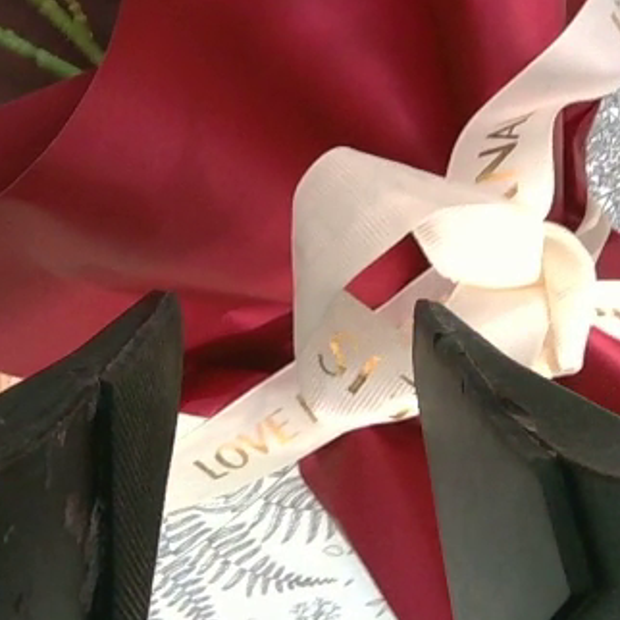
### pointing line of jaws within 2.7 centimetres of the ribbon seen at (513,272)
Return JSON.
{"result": false}

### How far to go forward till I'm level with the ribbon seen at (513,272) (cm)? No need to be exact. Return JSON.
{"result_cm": 2}

